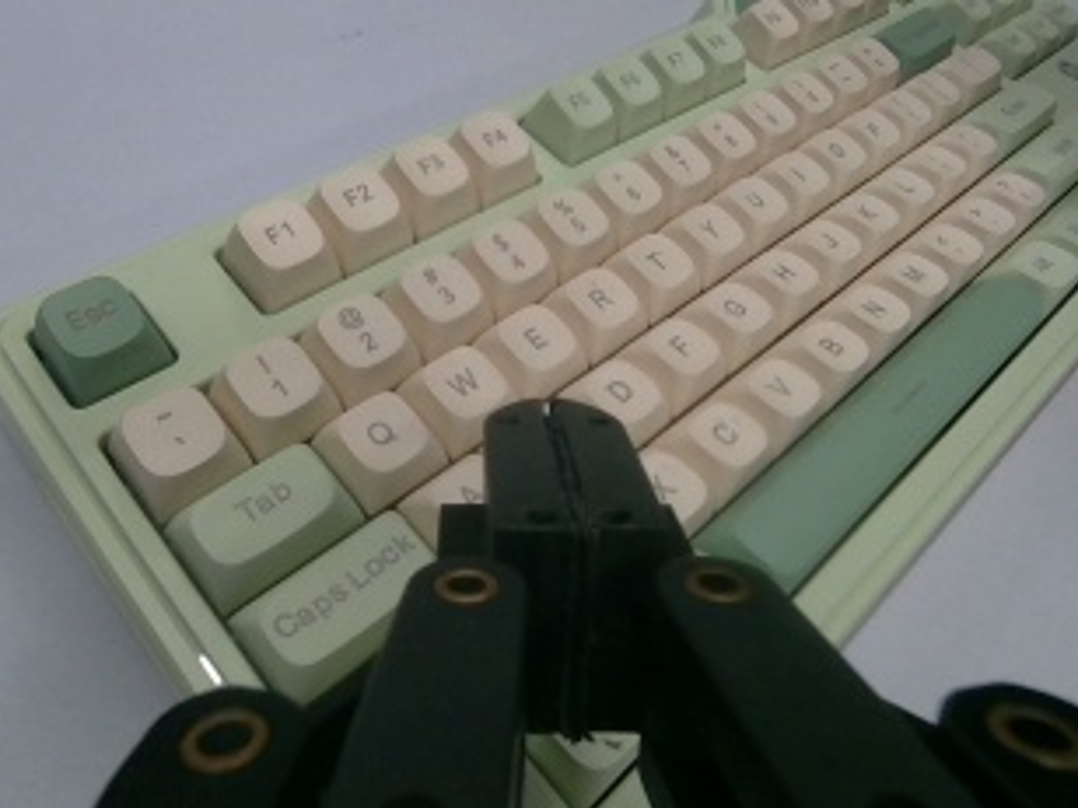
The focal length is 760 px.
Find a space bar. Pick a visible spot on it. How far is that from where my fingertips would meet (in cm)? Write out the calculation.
Where the fingertips would meet: pixel (530, 470), depth ≈ 11.4 cm
Space bar: pixel (792, 515), depth ≈ 13.7 cm
Ahead = object depth - fingertip depth = 13.7 - 11.4 = 2.3 cm
Right of the fingertips ≈ 5.0 cm
Down from the fingertips ≈ 1.0 cm
Straight-line distance = sqrt(ahead^2 + right^2 + down^2) = sqrt(2.3^2 + 5.0^2 + 1.0^2) = 5.6 cm
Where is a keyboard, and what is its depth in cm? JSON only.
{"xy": [792, 239], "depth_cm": 18.2}
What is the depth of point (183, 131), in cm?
22.2
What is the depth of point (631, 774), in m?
0.10
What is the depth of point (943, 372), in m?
0.16
